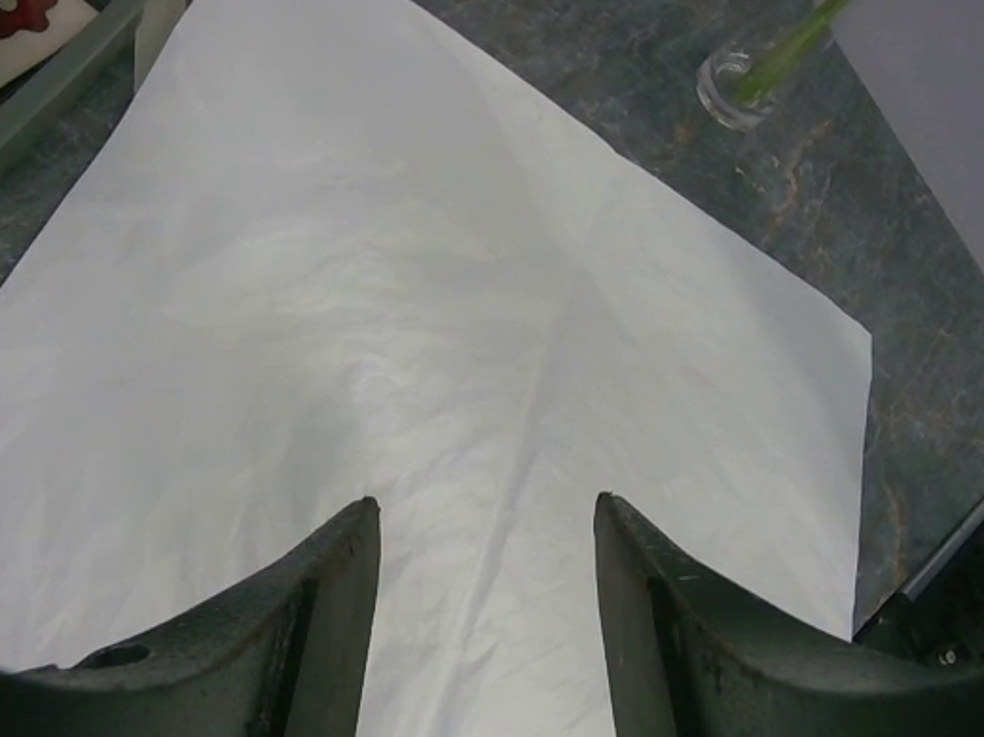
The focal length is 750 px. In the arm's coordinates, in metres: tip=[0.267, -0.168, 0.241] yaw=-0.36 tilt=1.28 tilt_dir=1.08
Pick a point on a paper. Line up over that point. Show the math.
Paper: at (346, 271)
Where the gripper would land: (299, 625)
Offset right in the image ≈ 0.007 m
Offset up in the image ≈ 0.189 m
Image right, in the arm's axes = (cos(yaw), sin(yaw)) = (cos(-0.36), sin(-0.36)) = (0.936, -0.352)
Image up, in the arm's axes = (-sin(yaw), cos(yaw)) = (0.352, 0.936)
Move = offset right · image right + offset up · image up = 0.007 · (0.936, -0.352) + 0.189 · (0.352, 0.936) = (0.073, 0.174) m
Target = tip + move = (0.267, -0.168) + (0.073, 0.174) = (0.340, 0.006) m
Distance to move = √(0.073² + 0.174²) = 0.189 m
Lined up to begin with (within 0.02 m)? 0.189 ≥ 0.02, so no
